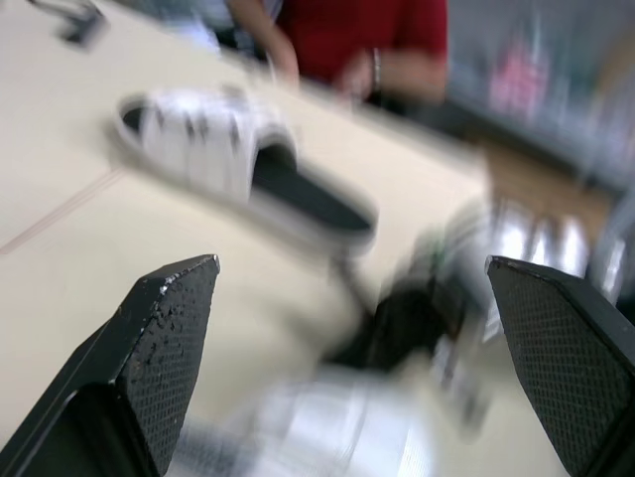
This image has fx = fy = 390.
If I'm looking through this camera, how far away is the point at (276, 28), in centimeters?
95.2 centimeters from the camera.
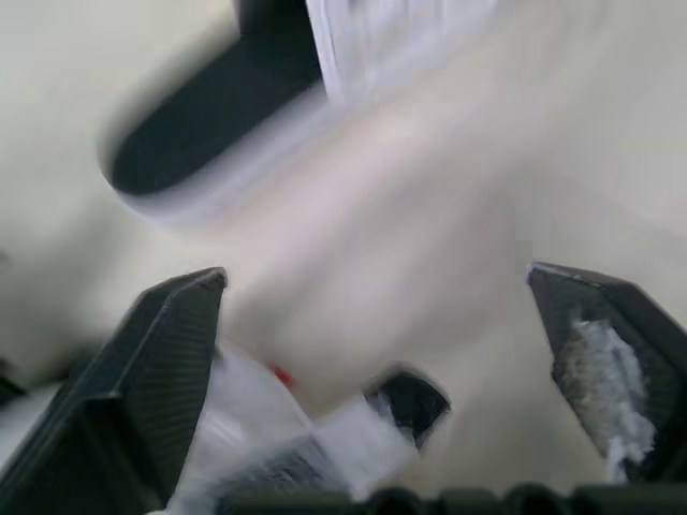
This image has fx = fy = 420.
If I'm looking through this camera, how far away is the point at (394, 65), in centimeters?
19.8 centimeters from the camera.
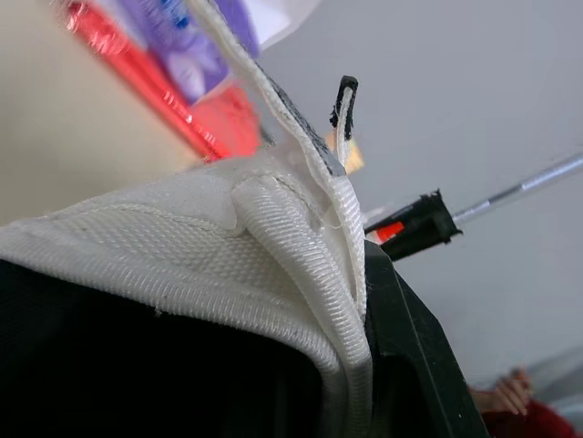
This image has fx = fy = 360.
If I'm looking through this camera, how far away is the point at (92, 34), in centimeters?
22.1 centimeters from the camera.
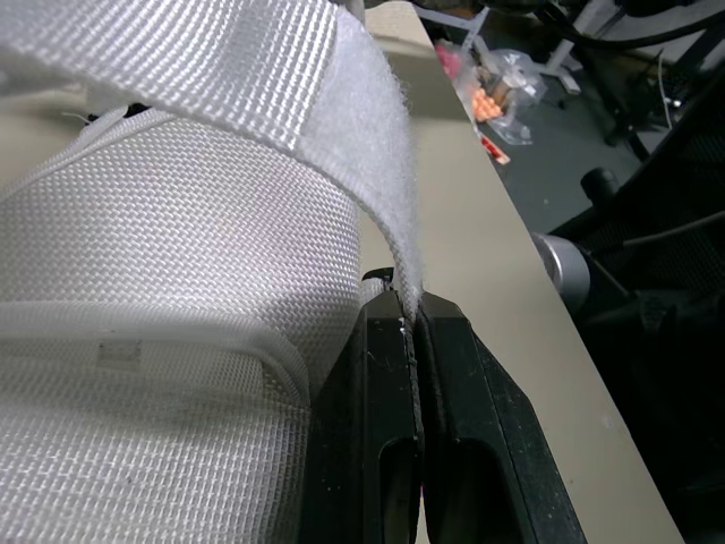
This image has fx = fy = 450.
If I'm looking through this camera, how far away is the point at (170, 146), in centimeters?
10.5 centimeters from the camera.
